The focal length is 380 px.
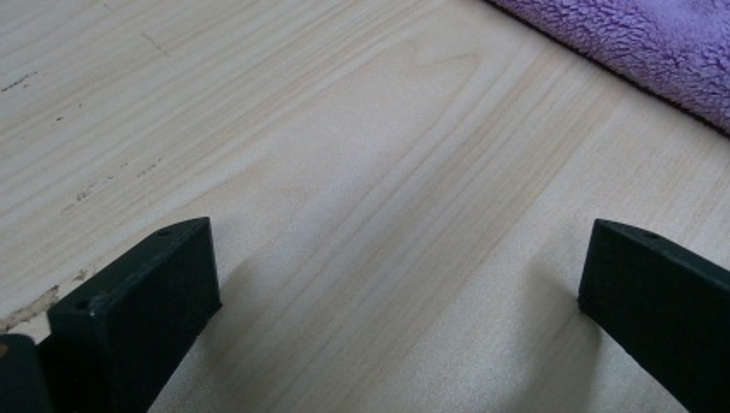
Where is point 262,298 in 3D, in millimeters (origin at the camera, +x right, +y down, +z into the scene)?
(-27, 24, 98)

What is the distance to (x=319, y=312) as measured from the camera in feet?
0.316

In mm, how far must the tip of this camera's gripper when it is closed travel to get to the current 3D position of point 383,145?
28

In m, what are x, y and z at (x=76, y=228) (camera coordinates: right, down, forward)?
(-0.083, 0.006, 0.106)

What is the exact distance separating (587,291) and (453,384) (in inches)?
1.61

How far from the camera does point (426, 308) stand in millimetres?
97

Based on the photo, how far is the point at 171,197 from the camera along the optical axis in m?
0.111

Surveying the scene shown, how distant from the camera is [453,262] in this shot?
103 millimetres

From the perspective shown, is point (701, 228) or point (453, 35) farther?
point (453, 35)

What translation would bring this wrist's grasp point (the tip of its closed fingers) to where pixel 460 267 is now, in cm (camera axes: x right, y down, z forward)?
(1.6, 0.9, -1.2)

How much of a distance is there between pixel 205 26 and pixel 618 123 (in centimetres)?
15.5

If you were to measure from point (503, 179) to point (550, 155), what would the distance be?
0.019 metres

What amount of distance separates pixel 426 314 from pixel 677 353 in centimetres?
5.0

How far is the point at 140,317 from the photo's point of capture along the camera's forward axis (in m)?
0.060

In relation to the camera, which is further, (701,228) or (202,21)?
(202,21)

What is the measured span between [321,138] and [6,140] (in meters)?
0.102

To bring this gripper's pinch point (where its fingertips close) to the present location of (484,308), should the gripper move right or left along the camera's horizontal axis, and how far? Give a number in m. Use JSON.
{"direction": "right", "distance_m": 0.021}

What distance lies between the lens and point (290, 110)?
126 millimetres

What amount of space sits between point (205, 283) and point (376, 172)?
5.8 centimetres

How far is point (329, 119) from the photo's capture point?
0.408 feet

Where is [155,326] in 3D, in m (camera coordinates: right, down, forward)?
(-0.036, 0.021, 0.064)

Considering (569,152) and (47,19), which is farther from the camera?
(47,19)

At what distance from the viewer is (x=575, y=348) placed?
93mm

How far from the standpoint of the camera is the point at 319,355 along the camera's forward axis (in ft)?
0.301

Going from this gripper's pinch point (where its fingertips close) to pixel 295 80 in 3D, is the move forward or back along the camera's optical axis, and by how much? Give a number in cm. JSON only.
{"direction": "forward", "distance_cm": 1.9}
